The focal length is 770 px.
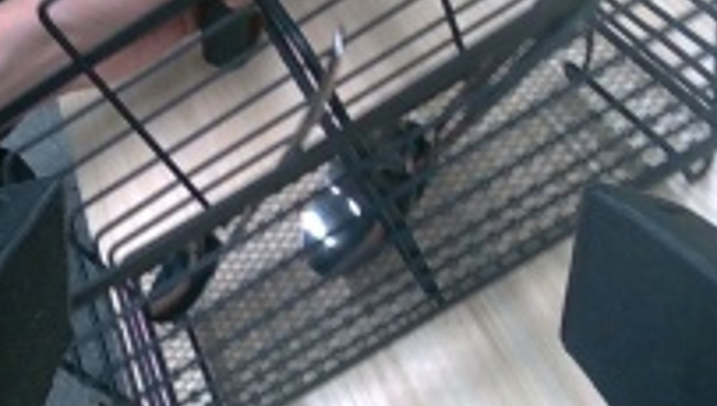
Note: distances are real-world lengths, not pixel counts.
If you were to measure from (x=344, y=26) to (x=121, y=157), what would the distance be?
5.07 inches

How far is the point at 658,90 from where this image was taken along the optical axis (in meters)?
0.30

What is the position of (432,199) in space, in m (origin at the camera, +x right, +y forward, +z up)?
(0.028, 0.311, 0.002)

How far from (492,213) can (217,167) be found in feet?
0.41

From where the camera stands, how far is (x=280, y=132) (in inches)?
13.73

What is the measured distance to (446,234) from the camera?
30.1cm

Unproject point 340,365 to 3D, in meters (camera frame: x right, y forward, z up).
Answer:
(-0.007, 0.269, -0.056)

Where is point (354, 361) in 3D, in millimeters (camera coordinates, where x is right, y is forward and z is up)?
(-2, 254, -51)

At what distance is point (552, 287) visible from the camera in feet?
0.92

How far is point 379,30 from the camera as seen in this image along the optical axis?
36.5 cm

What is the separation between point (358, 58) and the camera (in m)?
0.36

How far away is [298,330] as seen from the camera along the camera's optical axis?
28.9 centimetres

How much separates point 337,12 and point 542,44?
0.616 feet

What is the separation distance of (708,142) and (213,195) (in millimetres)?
195

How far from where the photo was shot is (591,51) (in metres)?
0.31

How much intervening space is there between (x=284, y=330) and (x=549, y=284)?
98mm

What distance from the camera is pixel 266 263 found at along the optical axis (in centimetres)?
31.7
